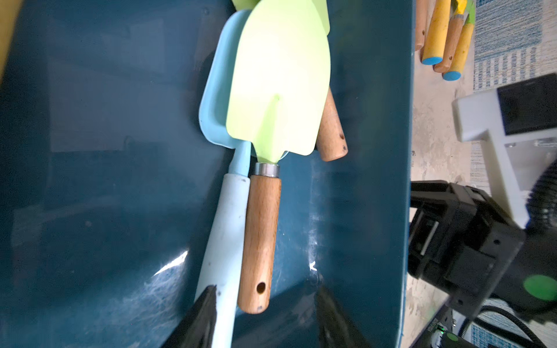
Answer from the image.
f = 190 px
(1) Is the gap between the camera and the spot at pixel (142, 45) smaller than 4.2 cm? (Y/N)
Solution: N
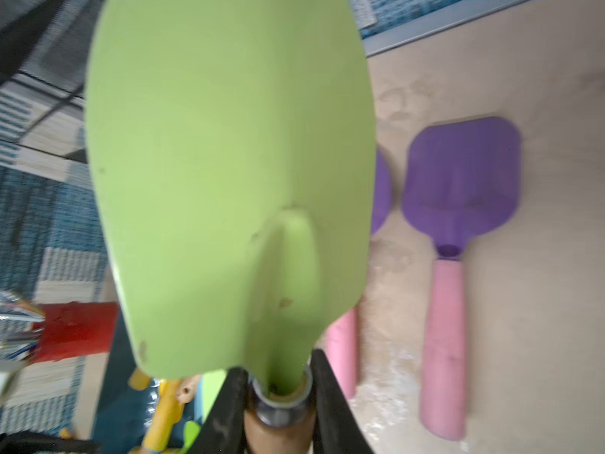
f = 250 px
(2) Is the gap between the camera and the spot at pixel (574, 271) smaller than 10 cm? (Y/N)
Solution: N
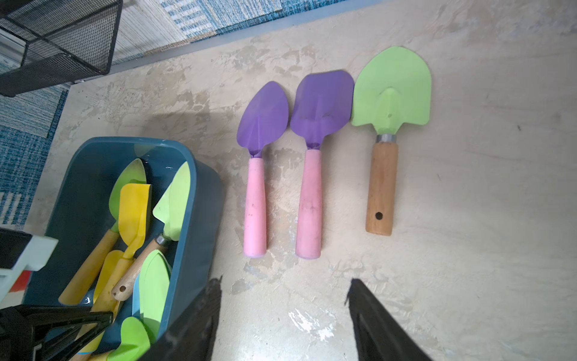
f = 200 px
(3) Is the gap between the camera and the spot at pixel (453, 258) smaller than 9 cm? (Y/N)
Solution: N
